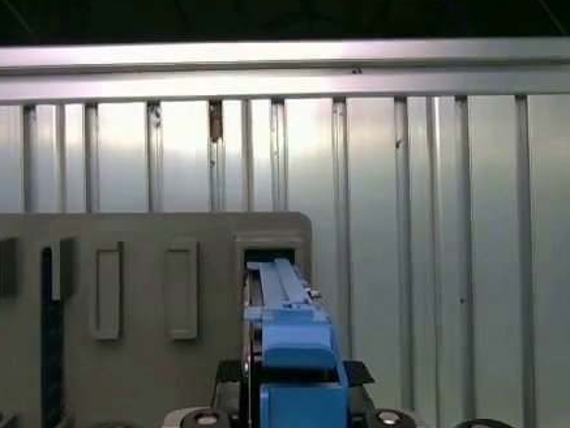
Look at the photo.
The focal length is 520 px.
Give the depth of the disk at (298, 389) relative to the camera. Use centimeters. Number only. 12.6
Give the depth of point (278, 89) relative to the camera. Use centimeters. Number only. 33.1
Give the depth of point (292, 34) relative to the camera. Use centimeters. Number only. 116.8
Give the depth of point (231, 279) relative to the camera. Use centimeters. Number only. 32.5
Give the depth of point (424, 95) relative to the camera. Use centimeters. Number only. 34.1
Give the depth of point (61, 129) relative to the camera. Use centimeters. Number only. 32.4
